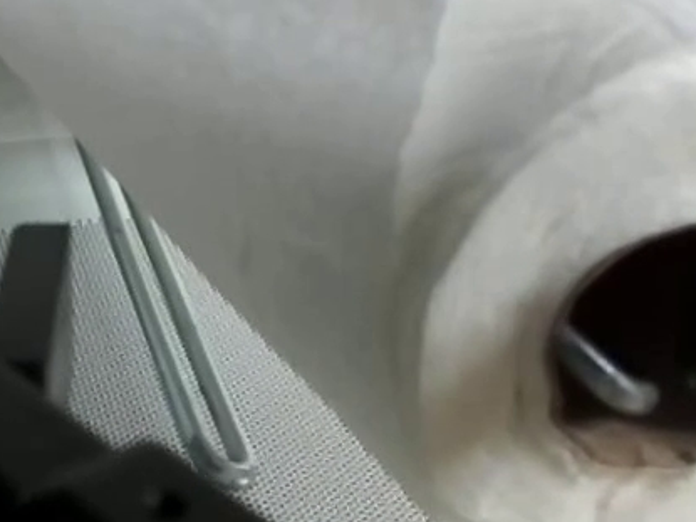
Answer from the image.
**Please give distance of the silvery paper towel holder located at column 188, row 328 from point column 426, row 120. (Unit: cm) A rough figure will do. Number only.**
15

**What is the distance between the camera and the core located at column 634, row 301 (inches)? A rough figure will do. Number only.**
7

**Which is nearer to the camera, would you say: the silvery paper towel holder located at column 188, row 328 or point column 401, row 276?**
point column 401, row 276

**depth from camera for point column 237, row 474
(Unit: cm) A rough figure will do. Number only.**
25

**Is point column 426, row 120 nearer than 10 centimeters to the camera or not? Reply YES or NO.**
NO

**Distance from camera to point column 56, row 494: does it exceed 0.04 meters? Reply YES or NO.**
YES

